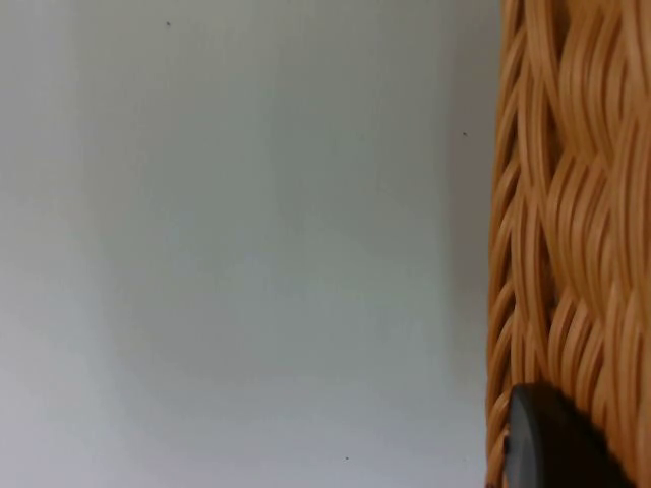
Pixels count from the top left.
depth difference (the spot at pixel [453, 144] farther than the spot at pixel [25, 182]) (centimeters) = 5
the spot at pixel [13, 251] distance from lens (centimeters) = 23
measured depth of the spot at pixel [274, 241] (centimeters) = 26
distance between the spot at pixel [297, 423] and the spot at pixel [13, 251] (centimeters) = 13
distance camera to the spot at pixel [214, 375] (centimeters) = 26
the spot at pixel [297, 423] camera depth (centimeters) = 27
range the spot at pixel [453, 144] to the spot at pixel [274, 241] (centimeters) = 9
